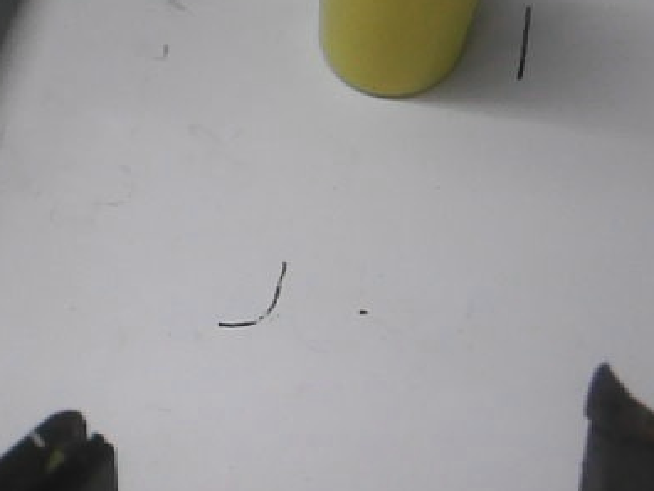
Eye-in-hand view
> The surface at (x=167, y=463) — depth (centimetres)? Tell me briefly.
It's about 30 centimetres away.
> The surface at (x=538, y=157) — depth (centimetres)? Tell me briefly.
It's about 35 centimetres away.
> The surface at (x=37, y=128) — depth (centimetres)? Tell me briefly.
It's about 34 centimetres away.
